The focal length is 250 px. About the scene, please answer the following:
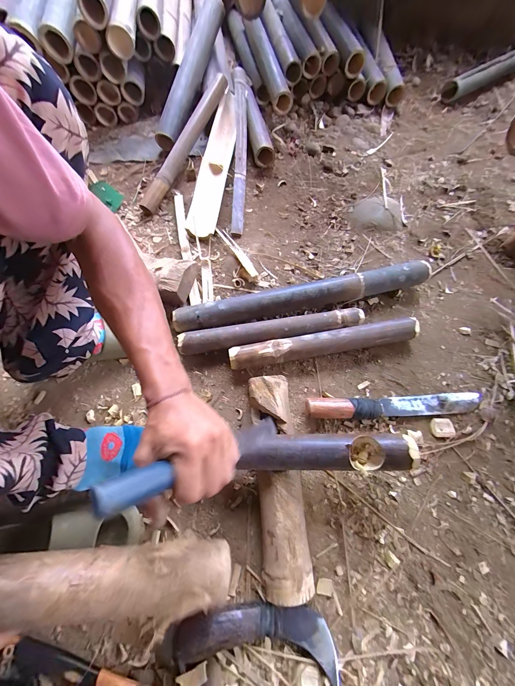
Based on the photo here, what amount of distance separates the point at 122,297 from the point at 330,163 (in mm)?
785

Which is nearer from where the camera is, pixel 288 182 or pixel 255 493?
pixel 255 493

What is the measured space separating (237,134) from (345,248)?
46.1 cm

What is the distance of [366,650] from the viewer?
1.152 ft

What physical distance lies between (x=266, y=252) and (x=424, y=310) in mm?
394

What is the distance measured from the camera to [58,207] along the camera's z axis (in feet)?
0.790

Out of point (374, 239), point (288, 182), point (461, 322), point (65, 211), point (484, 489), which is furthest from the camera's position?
point (288, 182)

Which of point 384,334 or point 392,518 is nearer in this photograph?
point 392,518

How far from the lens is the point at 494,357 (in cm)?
53.4

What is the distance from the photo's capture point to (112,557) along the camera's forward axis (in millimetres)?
293

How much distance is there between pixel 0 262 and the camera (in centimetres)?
32.9

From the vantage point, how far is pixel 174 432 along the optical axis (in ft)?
0.779

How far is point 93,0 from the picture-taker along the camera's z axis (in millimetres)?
593

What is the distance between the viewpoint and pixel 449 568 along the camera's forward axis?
0.394 m

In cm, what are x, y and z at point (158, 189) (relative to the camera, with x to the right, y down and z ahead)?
(-26.4, -41.1, 67.8)

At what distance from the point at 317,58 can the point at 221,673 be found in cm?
138.7

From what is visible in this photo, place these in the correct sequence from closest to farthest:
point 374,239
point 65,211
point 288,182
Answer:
point 65,211 < point 374,239 < point 288,182

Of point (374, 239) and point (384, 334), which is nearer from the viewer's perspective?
point (384, 334)

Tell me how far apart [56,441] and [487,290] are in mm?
912

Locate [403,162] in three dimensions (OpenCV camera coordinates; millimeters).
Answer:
(463, -572, 803)

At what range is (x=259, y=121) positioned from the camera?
746mm

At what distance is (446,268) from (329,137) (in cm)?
56.1

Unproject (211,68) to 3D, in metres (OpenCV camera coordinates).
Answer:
(-0.138, -0.820, 0.757)
